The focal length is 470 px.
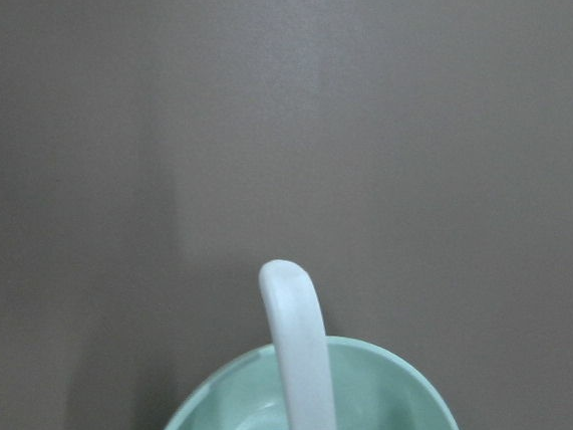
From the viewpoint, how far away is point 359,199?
0.832 feet

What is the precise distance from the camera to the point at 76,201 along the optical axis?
0.21 meters

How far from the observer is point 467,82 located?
28.5 cm

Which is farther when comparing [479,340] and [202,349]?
[479,340]

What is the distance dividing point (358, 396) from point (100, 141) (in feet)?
0.56

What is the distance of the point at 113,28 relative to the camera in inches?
8.83

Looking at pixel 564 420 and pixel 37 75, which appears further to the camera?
pixel 564 420

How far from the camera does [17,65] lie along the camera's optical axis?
0.21m

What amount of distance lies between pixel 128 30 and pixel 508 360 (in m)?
0.27

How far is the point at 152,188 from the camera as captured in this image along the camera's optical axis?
0.22m

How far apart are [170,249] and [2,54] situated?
0.12 metres

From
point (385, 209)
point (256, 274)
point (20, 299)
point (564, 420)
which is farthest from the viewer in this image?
point (564, 420)

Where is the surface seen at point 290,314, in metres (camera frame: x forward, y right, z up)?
(0.138, 0.001, -0.029)

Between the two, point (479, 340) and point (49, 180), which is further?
point (479, 340)

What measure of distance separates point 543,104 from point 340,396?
22.5 cm

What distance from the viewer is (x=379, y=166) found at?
260mm

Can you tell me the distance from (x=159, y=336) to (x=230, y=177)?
8.3cm

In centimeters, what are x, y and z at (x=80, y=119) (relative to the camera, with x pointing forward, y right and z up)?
(21.5, -9.6, 4.5)

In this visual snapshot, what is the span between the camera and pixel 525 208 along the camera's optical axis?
11.33 inches

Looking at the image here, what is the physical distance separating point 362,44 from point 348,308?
147 mm

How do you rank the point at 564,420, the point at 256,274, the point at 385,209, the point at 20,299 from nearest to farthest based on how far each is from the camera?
the point at 20,299 < the point at 256,274 < the point at 385,209 < the point at 564,420

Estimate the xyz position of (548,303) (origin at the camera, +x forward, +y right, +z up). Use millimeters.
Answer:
(285, 159, -54)

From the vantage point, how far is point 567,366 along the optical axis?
11.20 inches
